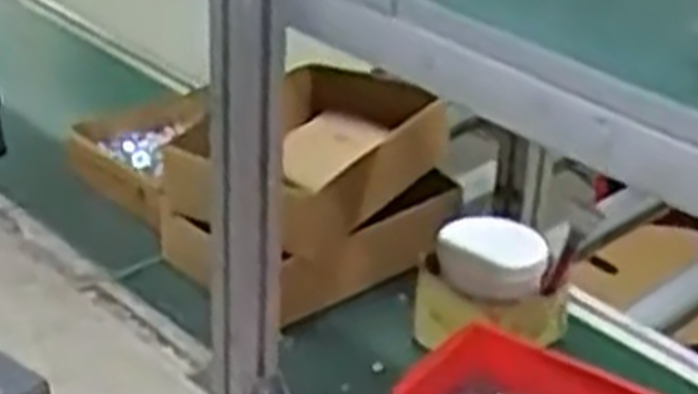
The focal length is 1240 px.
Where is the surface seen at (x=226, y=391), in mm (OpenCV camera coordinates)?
(-102, 161, 1047)

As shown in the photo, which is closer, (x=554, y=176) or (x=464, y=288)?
(x=464, y=288)

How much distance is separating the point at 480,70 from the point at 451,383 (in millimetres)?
357

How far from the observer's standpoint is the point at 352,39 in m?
0.866

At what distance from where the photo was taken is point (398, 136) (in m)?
1.242

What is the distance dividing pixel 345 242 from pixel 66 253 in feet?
0.918

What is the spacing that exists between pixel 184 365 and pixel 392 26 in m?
0.422

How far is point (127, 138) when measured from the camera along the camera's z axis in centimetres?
140.9

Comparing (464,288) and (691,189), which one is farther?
(464,288)

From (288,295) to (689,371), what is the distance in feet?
1.265

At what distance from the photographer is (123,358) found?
3.713 ft

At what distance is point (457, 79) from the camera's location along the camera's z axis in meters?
0.802

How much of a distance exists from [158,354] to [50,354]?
0.100m

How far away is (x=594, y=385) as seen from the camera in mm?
1048

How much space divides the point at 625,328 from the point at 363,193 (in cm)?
28.2

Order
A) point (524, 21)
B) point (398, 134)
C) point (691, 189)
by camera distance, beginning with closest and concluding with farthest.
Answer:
point (691, 189) < point (524, 21) < point (398, 134)

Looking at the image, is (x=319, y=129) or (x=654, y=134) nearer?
(x=654, y=134)

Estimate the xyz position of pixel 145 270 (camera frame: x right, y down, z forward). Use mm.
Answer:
(-200, 72, 1248)

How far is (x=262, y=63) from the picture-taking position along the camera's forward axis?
3.098ft

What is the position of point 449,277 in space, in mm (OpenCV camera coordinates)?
(91, 73, 1121)

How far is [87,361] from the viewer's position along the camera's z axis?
1.127 metres

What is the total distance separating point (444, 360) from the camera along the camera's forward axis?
40.48 inches

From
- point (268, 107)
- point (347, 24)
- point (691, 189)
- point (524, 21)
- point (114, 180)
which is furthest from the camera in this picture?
point (114, 180)
